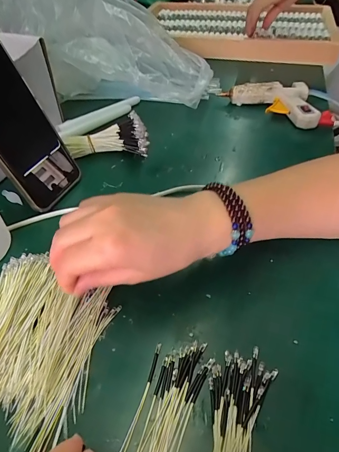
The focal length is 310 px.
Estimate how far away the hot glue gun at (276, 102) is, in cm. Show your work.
Edges: (232, 87), (333, 124)
Actual size ≈ 17.2 cm
Size in pixels = sqrt((333 - 232)^2 + (124 - 87)^2) = 108 px
Distance from the camera = focal length * actual size / size in pixels = 310 * 17.2 / 108 = 49.4 cm
